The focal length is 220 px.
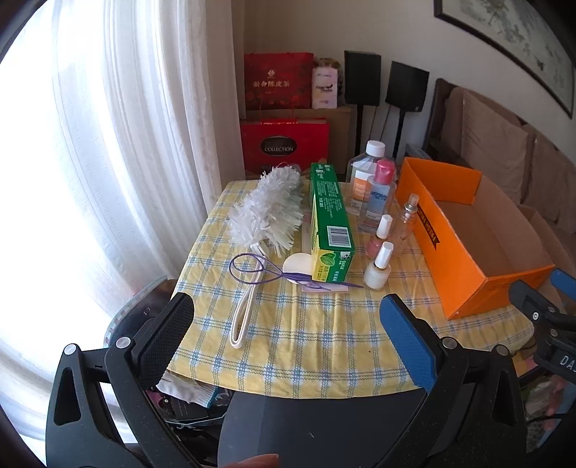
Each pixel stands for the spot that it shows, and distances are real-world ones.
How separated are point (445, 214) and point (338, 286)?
322 mm

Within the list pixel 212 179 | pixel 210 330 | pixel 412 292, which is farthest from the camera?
pixel 212 179

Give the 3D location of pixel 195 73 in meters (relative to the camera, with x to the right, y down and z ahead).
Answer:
(-0.160, -0.280, 0.295)

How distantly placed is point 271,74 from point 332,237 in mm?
632

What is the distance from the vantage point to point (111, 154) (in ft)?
0.935

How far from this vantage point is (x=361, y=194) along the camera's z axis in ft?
1.164

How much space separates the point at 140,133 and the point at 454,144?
4.008ft

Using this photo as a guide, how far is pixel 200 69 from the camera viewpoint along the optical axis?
29.5 centimetres

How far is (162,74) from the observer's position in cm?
27.2

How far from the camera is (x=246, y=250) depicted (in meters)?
0.318

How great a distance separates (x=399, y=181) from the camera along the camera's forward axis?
1.341ft

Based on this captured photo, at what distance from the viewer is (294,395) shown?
189 millimetres

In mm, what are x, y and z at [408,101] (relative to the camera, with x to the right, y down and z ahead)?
(541, -578, 751)

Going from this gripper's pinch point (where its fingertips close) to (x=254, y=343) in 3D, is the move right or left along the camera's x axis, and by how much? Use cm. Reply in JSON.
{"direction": "left", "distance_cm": 3.6}

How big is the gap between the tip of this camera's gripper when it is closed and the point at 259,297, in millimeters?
157

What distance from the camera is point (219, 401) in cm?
35.1

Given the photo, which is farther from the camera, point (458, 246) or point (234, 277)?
point (234, 277)

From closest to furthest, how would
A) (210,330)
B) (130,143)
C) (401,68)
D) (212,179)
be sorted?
(210,330), (130,143), (212,179), (401,68)

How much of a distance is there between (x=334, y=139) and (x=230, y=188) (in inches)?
18.91

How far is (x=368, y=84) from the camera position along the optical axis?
2.229 feet

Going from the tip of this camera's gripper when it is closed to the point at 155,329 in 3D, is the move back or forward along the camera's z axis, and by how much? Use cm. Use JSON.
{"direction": "back", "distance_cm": 6.1}

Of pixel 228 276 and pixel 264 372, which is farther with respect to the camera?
pixel 228 276

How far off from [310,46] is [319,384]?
1203 mm

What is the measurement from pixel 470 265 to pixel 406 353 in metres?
0.203

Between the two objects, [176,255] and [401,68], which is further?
[401,68]

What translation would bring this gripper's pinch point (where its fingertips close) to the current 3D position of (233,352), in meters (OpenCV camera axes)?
(-0.059, 0.101, 0.090)

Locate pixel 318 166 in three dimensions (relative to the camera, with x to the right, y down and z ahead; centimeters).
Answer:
(6.1, -12.4, 40.3)
